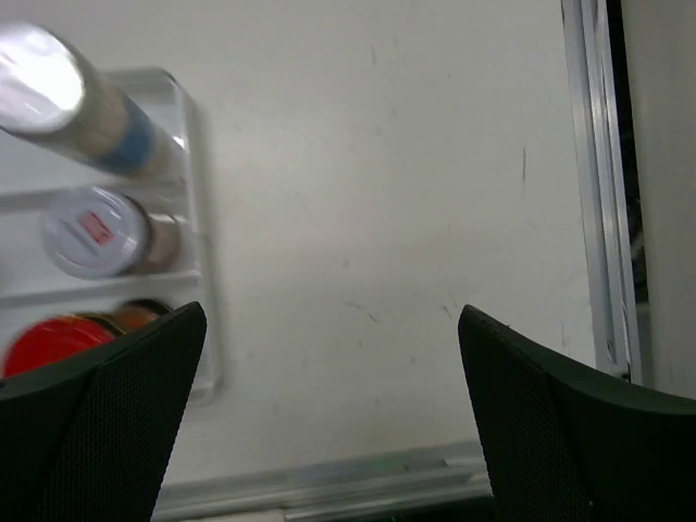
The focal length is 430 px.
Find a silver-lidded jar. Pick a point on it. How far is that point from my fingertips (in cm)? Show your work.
Where the fingertips would meet: at (330, 315), depth ≈ 14.9 cm
Silver-lidded jar: at (59, 103), depth ≈ 22.0 cm
Forward = object depth - fingertip depth = 22.0 - 14.9 = 7.1 cm
Right of the fingertips ≈ -14.4 cm
Down from the fingertips ≈ -10.2 cm
Total distance = sqrt(forward^2 + right^2 + down^2) = sqrt(7.1^2 + (-14.4)^2 + (-10.2)^2) = 19.0 cm
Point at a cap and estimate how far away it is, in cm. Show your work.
Location: (95, 233)
Edges: (95, 187), (95, 277)
Size in the image = 277 - 187 = 90 px
True size ≈ 5.8 cm
Distance from the camera = focal length * true size / size in the image = 430 * 5.8 / 90 = 27.7 cm
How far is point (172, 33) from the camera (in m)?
0.371
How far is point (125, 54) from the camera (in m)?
0.367
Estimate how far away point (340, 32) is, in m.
0.385
